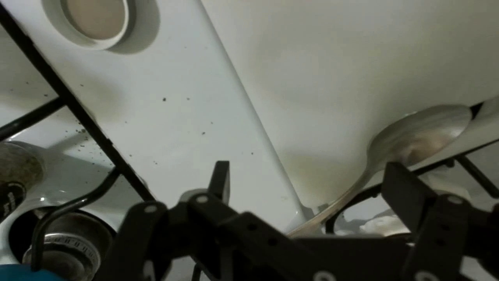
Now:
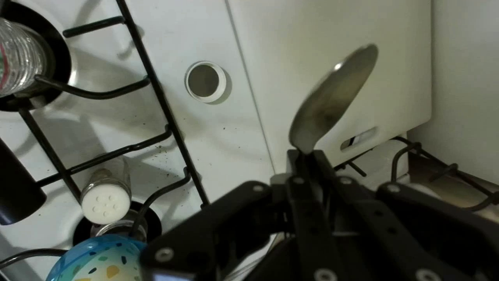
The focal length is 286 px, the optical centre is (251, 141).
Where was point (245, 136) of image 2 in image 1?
[212, 112]
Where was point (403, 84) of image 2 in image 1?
out of view
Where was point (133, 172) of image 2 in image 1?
[55, 168]
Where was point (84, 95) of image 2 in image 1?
out of view
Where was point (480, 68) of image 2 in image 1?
out of view
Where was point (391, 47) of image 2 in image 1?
out of view
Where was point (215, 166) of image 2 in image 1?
[165, 165]
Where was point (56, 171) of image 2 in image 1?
out of view
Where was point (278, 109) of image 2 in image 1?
[275, 53]
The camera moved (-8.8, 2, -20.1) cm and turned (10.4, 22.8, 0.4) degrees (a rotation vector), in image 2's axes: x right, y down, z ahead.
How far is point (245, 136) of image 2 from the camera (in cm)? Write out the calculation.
Match in image 1: (212, 112)
Lens distortion: small
With the camera's turn undone = (212, 112) rotated by (-10.4, -22.8, -0.4) degrees = (82, 165)
Disparity in x = 82 − 245 = -163 px
Pixels from centre = 82 − 251 = -169 px
Depth = (focal length × move right − pixels from centre × move ahead) ÷ disparity = (286 × (-8.8) − (-169) × (-20.1)) ÷ (-163) = (-2516.8 − 3396.9) ÷ (-163) = -5913.7 ÷ (-163) = 36.3 cm
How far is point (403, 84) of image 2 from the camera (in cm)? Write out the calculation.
Match in image 1: out of view, so can't triangulate
Depth ≈ 43.7 cm
